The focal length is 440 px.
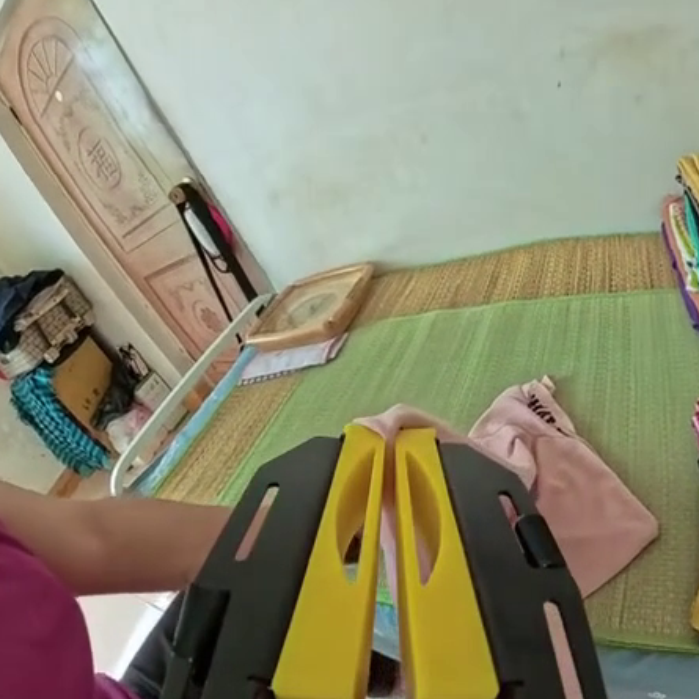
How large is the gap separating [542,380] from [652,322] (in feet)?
0.80

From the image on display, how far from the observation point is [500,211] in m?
1.06

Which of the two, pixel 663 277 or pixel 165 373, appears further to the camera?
pixel 165 373

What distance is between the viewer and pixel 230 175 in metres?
1.34

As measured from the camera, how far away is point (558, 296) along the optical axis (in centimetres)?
86.3

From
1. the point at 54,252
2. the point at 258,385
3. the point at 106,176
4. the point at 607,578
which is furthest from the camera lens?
the point at 54,252

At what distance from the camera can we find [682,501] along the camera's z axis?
41.7cm

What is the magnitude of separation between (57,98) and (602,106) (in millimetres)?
1841

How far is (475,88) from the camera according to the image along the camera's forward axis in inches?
35.61

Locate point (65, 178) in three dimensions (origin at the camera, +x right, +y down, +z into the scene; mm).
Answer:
(-1265, -812, 1704)

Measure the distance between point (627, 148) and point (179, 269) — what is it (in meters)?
1.64

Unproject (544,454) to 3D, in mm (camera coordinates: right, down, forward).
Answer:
(268, 137, 551)

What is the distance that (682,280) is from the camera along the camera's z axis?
697 mm

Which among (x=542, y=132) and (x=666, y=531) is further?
(x=542, y=132)

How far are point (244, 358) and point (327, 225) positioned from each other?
46.9 cm

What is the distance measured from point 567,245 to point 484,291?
9.80 inches

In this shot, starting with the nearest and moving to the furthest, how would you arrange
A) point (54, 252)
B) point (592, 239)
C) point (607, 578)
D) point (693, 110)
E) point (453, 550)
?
1. point (453, 550)
2. point (607, 578)
3. point (693, 110)
4. point (592, 239)
5. point (54, 252)

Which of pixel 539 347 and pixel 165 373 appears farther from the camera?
pixel 165 373

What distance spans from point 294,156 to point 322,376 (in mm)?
643

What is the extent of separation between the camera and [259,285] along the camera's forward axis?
1.57 m

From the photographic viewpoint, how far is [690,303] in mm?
642

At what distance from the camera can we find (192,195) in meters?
1.41

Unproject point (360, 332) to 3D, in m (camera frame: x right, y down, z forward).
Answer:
(0.027, -0.046, 1.126)
